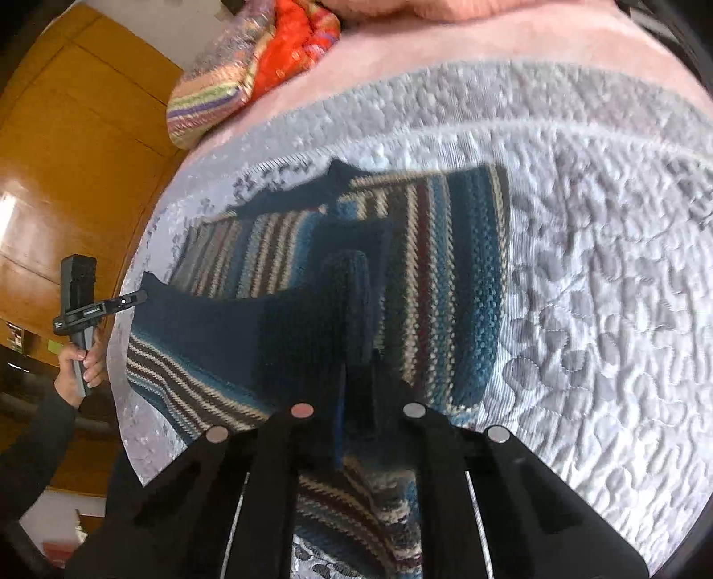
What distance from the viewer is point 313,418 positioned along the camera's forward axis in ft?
0.248

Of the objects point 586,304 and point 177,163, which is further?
point 177,163

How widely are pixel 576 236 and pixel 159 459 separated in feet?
1.999

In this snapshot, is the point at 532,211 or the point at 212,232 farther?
the point at 212,232

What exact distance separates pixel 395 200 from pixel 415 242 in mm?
47

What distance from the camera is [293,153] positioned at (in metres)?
0.360

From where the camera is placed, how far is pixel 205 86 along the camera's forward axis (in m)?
0.470

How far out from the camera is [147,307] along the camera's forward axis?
0.321m

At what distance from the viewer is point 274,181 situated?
1.168ft

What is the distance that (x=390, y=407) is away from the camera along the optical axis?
3.24 inches

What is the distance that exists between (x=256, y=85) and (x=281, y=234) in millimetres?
581

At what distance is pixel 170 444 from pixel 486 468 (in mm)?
444

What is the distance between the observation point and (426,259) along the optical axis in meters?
0.176

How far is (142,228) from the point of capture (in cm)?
153.4

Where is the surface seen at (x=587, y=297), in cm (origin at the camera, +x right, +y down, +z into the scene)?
(14.7, 0.3, 13.1)

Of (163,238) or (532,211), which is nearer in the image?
(532,211)

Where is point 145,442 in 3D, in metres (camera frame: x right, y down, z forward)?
(-0.408, 0.286, 0.345)
